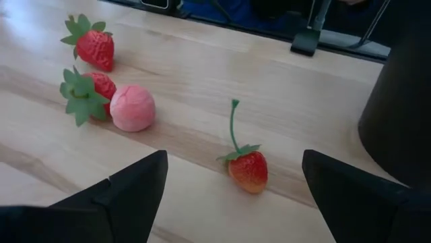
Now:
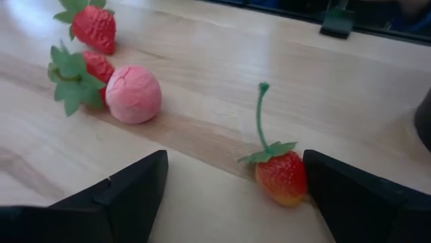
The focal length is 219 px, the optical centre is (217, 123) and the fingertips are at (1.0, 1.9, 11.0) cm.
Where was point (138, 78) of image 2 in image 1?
[136, 95]
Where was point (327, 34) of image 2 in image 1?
[296, 51]
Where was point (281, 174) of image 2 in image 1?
[246, 168]
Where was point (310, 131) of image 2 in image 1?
[277, 136]
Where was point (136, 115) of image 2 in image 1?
[135, 125]
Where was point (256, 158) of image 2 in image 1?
[229, 157]
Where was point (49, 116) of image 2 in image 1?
[60, 126]
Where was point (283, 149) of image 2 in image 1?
[250, 150]
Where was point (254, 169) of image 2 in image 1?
[228, 165]
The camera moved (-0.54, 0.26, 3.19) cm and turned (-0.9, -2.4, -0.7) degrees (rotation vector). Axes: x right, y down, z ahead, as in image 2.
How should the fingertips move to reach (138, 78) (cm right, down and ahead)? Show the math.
Match in image 1: (136, 95)
Lens distortion: small
Without the rotation = (136, 95) rotated by (0.9, 2.4, 0.7) degrees = (146, 91)
Parallax in y = 91 - 78 = 13 px
Pixels from centre = 91 - 123 = -32 px
Depth = (focal length * move down - pixels from centre * move ahead) / parallax = (219 * 0.26 - (-32) * 3.19) / 13 = (56.94 - (-102.08)) / 13 = 159.02 / 13 = 12.2 cm
Right of the camera = (x - centre x) * depth / focal length = (138 - 217) * 12.2 / 219 = -4.4 cm
Down from the camera = (y - centre y) * depth / focal length = (78 - 123) * 12.2 / 219 = -2.5 cm
Offset = (right, down, depth) - fingertips = (-4.4, -2.5, 12.2) - (1.0, 1.9, 11.0) = (-5.4, -4.4, 1.2) cm
Would the fingertips close on that exact spot? no
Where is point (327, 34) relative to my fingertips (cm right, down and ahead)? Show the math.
Match in image 1: (296, 51)
Lens distortion: small
Without the rotation = (296, 51) rotated by (0.9, 2.4, 0.7) degrees = (308, 47)
Parallax in x = 308 - 327 = -19 px
Pixels from centre = 308 - 217 = 91 px
Depth = (focal length * move right - pixels from centre * move ahead) / parallax = (219 * (-0.54) - 91 * 3.19) / (-19) = (-118.26 - 290.29) / (-19) = -408.55 / (-19) = 21.5 cm
Right of the camera ~ 11.0 cm
Down from the camera ~ -8.9 cm
Offset = (right, down, depth) - fingertips = (11.0, -8.9, 21.5) - (1.0, 1.9, 11.0) = (10.0, -10.8, 10.5) cm
Would the fingertips close on that exact spot? no
